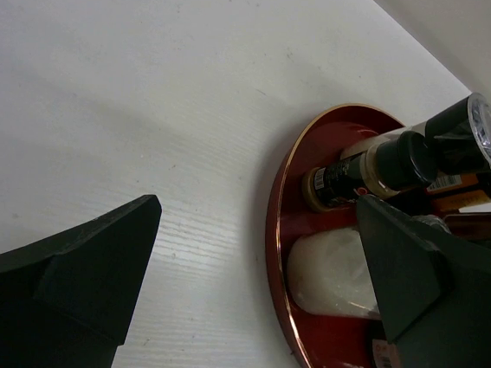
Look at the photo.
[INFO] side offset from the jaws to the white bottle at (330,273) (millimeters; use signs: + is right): 48
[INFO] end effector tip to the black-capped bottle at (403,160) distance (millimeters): 120
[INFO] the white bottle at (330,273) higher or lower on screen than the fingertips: lower
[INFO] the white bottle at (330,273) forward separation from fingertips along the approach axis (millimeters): 7
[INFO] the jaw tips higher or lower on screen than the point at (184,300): higher
